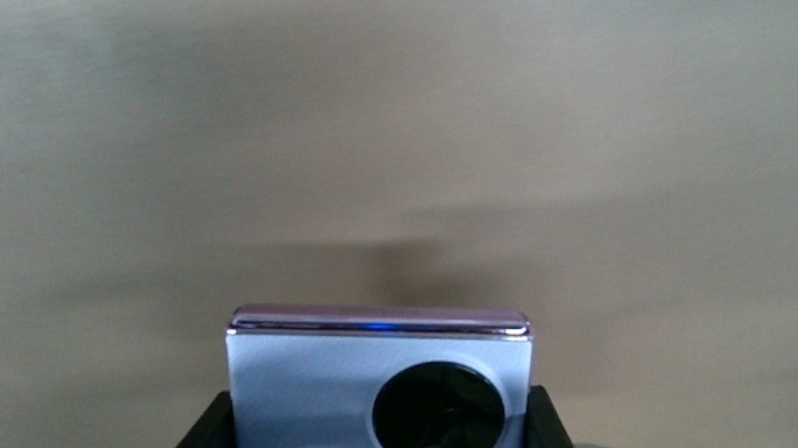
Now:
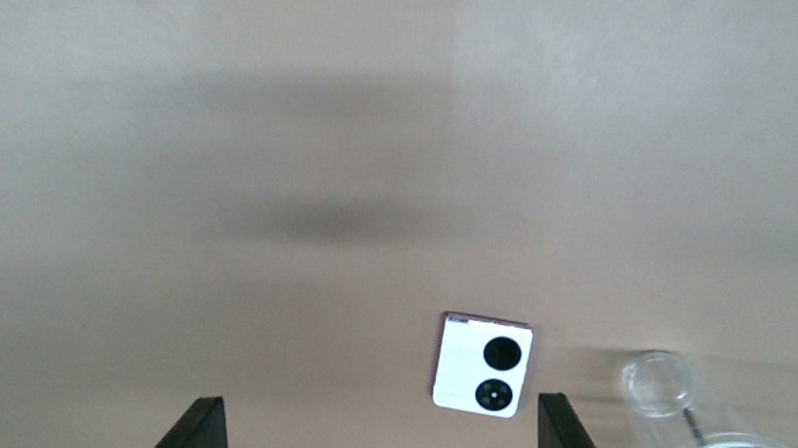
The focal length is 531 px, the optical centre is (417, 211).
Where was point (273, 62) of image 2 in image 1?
out of view
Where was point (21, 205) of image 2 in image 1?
out of view
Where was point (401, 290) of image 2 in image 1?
[517, 220]
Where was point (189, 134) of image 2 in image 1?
out of view
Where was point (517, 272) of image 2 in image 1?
[791, 117]
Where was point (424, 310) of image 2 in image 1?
[575, 254]
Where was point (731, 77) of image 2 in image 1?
out of view
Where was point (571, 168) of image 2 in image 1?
out of view
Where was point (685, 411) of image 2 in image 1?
out of view
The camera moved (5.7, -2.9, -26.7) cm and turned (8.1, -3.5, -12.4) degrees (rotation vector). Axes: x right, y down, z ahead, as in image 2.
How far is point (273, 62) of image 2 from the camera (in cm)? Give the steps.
Same point in image 1: out of view, so can't triangulate
Depth: about 41.8 cm
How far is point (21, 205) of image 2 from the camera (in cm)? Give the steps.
Same point in image 1: out of view, so can't triangulate
Depth: about 47.2 cm
